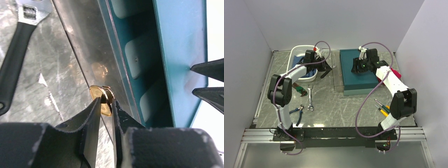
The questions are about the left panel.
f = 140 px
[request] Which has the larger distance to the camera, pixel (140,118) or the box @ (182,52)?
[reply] The more distant is pixel (140,118).
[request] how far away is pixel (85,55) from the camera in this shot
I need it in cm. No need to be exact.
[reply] Approximately 27 centimeters.
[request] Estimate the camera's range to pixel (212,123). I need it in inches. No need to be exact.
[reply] 29 inches or so.
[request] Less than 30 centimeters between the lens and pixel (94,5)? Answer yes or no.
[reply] Yes.
